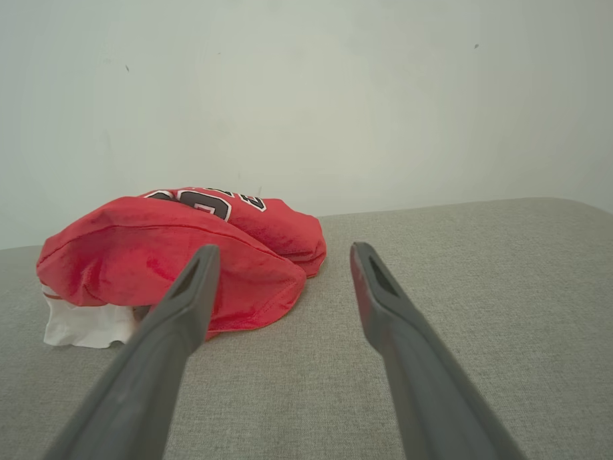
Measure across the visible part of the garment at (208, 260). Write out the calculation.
Actual size ≈ 23.2 cm
Opposite edges: (39, 278), (324, 248)
Size in the image = √((324 − 39)² + (278 − 248)²) = 287 px
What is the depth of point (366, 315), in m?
0.089
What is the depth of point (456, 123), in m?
0.561
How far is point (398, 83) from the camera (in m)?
0.542
